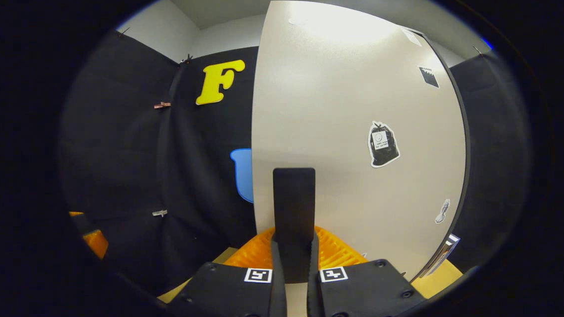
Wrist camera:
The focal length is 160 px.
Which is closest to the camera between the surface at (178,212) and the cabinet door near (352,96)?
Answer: The cabinet door near (352,96).
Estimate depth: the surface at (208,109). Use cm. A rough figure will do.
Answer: ~76 centimetres.
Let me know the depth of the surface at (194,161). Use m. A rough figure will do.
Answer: ~0.74 metres.
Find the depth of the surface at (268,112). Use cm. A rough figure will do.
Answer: ~14 centimetres.
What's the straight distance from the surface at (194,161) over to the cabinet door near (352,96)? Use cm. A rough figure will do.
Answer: ~81 centimetres.
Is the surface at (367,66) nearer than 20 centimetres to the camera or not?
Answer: Yes.
